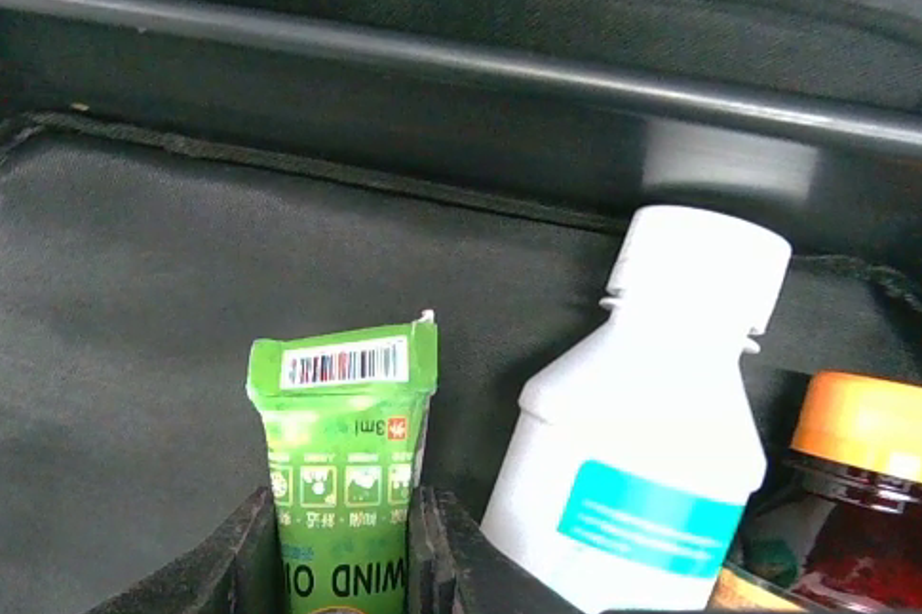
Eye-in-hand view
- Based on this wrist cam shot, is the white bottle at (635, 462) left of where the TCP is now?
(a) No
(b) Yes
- a
